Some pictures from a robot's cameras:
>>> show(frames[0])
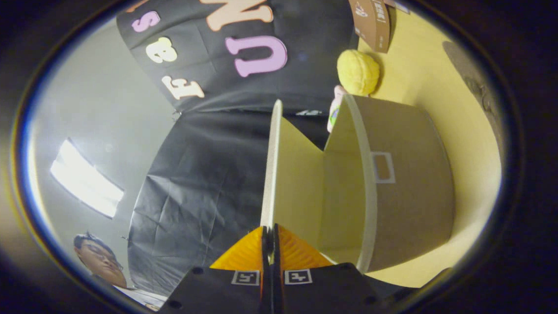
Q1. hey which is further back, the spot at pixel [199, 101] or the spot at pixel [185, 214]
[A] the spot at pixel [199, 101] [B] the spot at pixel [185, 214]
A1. A

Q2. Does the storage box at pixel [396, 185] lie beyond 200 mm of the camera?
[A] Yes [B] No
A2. B

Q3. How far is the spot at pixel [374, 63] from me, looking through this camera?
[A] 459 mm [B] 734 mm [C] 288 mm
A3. C

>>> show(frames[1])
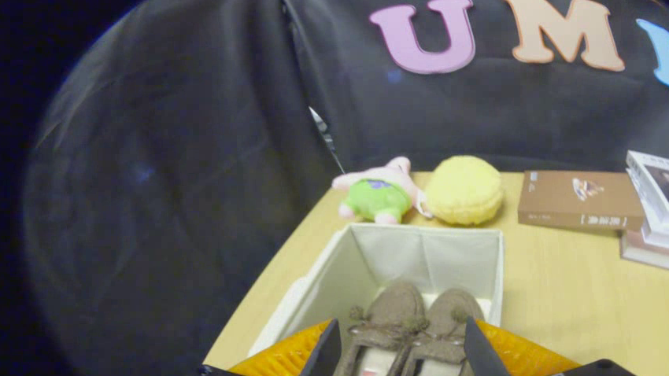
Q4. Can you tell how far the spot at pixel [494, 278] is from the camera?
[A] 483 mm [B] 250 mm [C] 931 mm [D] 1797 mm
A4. B

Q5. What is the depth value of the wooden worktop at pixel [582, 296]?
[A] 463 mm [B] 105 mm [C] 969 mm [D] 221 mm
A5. D

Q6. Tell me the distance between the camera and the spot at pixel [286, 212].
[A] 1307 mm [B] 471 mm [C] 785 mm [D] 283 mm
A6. C

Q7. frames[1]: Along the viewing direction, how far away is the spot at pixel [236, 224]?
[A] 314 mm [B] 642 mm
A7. B

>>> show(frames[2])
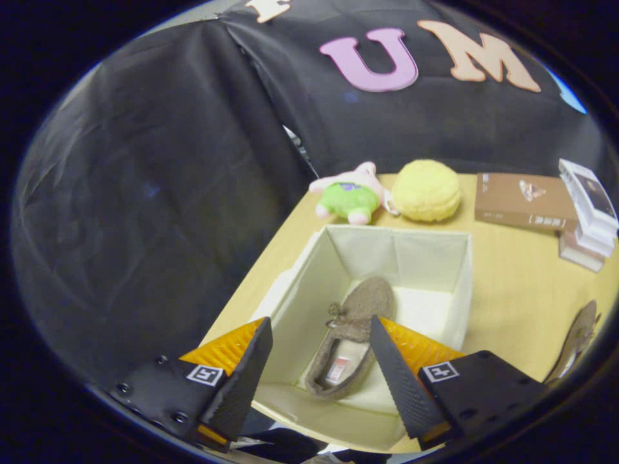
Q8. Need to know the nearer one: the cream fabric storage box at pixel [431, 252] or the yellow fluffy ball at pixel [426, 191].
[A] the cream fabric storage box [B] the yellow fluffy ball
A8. A

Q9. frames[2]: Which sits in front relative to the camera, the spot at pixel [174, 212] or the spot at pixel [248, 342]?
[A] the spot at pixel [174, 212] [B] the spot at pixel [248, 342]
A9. B

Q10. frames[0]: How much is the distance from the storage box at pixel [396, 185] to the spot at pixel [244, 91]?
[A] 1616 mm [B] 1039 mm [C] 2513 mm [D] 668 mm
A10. B

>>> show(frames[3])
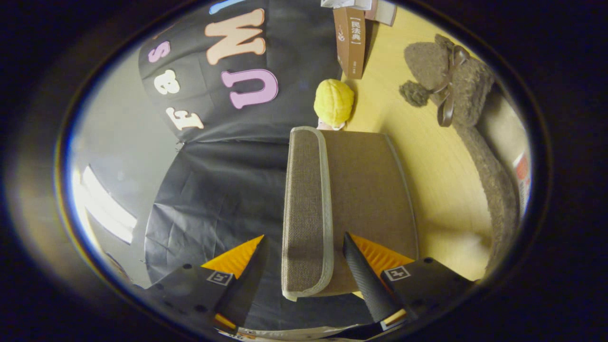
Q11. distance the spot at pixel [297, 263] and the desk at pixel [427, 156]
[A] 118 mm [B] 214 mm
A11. B

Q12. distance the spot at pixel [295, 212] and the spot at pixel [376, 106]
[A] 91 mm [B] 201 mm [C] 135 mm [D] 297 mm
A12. D

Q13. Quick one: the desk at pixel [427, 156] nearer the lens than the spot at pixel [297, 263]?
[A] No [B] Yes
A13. A

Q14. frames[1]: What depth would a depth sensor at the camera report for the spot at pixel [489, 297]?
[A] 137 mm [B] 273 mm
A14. B

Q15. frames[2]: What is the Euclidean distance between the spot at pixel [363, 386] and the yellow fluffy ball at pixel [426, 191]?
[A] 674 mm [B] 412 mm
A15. B

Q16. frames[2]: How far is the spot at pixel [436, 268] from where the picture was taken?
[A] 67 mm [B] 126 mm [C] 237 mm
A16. C

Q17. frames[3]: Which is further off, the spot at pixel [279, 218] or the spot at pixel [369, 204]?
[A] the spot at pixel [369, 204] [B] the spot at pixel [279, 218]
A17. B

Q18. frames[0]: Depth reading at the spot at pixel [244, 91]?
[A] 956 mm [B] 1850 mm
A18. A

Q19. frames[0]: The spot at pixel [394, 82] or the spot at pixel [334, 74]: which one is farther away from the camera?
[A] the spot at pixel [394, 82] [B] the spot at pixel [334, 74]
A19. B

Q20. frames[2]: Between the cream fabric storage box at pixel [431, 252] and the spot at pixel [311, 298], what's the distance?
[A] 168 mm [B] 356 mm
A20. A

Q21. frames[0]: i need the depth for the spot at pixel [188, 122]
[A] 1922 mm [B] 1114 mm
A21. B

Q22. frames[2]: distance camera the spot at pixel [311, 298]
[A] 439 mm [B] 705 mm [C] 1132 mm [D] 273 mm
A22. D

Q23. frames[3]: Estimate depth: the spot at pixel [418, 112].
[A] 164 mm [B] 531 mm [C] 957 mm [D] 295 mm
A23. A

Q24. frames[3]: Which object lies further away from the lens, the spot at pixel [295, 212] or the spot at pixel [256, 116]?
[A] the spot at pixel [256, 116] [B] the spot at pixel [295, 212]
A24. A

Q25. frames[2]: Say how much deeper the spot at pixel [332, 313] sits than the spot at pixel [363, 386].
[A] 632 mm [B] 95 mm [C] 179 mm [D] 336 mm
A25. B

